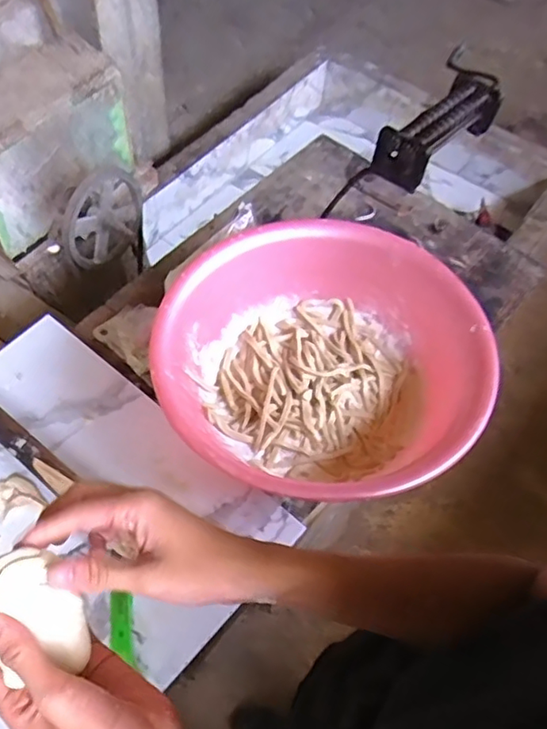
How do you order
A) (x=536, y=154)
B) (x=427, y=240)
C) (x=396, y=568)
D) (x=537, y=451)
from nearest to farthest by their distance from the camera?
(x=396, y=568) < (x=427, y=240) < (x=537, y=451) < (x=536, y=154)

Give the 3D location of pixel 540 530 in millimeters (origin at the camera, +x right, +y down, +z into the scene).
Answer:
(744, 474, 1658)

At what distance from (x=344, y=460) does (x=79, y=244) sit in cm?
74.0

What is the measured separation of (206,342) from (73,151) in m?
0.59

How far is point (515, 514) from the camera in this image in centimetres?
166.0

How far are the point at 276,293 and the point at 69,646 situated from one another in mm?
631

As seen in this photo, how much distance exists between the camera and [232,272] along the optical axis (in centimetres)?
85.4

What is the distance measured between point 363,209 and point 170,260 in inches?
13.23

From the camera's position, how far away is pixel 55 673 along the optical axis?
1.028ft

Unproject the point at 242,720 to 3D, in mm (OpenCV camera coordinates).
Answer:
(-75, 847, 1302)

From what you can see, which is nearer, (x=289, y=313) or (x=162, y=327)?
(x=162, y=327)

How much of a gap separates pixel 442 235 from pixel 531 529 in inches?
40.12

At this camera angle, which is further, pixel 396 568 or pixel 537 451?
pixel 537 451

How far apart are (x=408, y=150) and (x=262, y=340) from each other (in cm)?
30.3

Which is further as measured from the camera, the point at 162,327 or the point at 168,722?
the point at 162,327

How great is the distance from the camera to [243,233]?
0.84 meters

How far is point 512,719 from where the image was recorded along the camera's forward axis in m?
0.28

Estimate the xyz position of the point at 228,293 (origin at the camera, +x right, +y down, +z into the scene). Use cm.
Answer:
(-6.6, -9.5, 86.2)

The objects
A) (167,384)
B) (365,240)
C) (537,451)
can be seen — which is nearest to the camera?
(167,384)

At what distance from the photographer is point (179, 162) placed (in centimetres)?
207.4

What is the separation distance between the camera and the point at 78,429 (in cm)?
77.5

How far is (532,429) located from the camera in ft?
5.87

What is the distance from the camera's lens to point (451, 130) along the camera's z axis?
0.77 m
